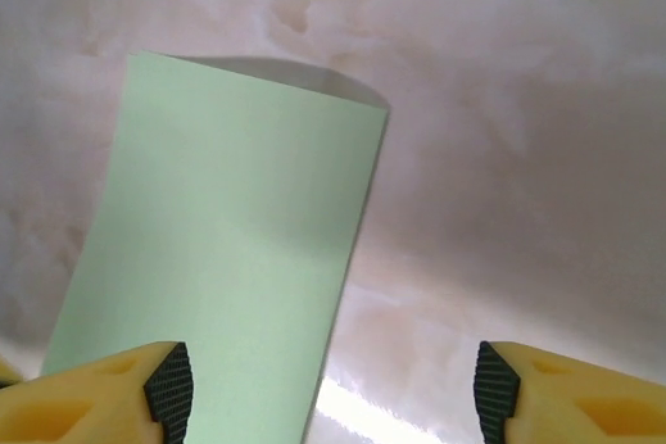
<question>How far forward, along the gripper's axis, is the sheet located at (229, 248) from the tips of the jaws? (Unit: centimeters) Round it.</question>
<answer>6 cm</answer>
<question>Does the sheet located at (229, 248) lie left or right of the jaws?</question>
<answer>left</answer>
